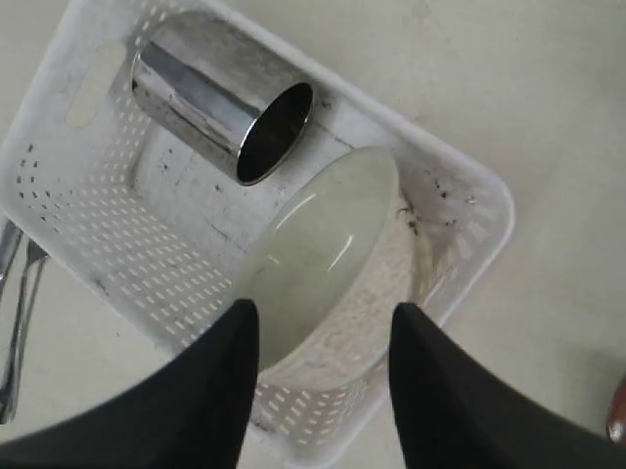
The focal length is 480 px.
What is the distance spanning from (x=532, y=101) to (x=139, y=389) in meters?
0.23

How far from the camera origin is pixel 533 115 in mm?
243

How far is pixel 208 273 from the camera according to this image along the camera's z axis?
0.30 meters

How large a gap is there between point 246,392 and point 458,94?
20.2 cm

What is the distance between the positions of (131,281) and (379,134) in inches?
6.10

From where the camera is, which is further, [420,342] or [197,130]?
[197,130]

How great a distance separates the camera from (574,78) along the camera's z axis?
235mm

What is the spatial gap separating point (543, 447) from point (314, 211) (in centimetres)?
19.8

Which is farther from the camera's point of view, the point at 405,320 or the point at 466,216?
the point at 466,216

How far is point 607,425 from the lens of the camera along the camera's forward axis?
24.2cm

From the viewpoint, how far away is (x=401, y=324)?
0.348ft

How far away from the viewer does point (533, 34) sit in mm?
240

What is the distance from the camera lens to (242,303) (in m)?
0.11

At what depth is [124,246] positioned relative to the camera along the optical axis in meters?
0.28

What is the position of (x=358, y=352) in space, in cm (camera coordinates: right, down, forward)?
(1.8, 5.4, 18.9)

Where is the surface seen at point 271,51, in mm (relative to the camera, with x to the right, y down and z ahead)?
(-20, -83, 243)

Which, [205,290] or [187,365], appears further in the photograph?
[205,290]
